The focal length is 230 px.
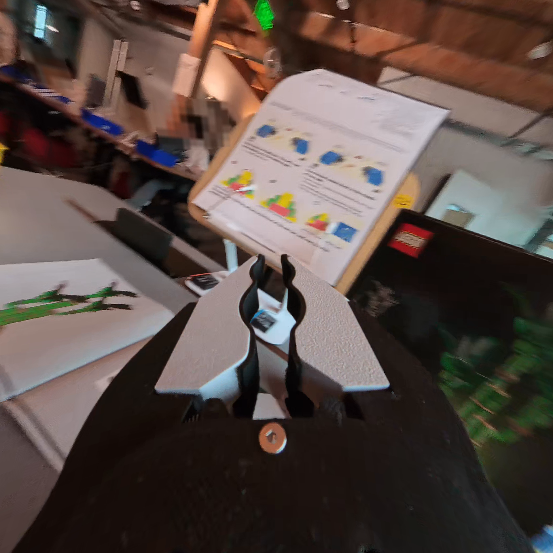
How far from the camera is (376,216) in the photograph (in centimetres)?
34.3

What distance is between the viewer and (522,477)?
0.149m

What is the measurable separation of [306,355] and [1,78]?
15.003ft

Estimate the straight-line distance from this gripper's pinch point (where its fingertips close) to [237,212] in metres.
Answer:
0.265

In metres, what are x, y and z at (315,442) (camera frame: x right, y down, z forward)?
(0.008, 0.035, 0.049)

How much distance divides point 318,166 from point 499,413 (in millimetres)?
359

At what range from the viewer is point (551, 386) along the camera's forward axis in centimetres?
14.5

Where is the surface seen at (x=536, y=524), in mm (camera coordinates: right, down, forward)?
(161, 154, 144)

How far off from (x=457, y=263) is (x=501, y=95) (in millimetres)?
4380

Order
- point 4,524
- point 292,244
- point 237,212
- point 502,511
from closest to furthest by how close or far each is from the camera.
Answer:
point 502,511 → point 4,524 → point 292,244 → point 237,212

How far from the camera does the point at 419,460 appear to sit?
0.047 meters

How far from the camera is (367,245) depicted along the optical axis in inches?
13.39

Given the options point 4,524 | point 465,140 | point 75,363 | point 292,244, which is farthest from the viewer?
point 465,140

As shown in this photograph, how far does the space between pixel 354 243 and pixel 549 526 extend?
11.41 inches

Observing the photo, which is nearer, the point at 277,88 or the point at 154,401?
the point at 154,401

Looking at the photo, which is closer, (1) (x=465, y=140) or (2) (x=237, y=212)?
(2) (x=237, y=212)

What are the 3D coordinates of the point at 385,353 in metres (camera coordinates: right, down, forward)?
(0.034, 0.024, 0.073)

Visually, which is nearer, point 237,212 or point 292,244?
point 292,244

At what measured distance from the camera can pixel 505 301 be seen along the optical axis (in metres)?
0.164

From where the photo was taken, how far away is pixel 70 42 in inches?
194.57

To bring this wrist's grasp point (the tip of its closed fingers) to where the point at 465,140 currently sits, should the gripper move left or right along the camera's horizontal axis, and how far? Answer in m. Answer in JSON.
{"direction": "right", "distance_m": 2.817}

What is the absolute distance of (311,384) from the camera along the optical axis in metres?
0.070

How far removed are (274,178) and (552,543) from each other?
1.590 feet

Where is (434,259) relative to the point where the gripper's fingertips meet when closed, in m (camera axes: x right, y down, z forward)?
(0.135, -0.001, 0.043)

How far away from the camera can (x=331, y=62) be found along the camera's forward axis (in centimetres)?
429.4

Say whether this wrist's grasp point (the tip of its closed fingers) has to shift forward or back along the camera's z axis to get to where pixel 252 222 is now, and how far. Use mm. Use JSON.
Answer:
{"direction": "forward", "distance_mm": 230}

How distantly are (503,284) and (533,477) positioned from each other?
12.3 centimetres
